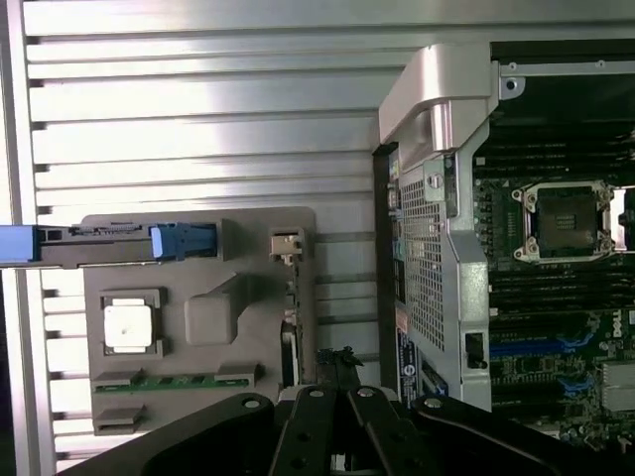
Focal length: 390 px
Query: From the camera's point of view, is point (444, 326) more than 15cm away? Yes or no?
Result: yes
Query: nearer the camera? point (489, 78) or point (56, 428)
Result: Point (489, 78) is the nearer one.
Query: Tell me how far into the scene point (171, 298) sits, measured from the camera.
Result: 36.7cm, roughly.
Query: Say whether point (436, 286) sits closer to the lens than point (408, 14) does. Yes or no?
Result: yes
Query: What's the depth to point (395, 308)?
Result: Maybe 36.0cm.
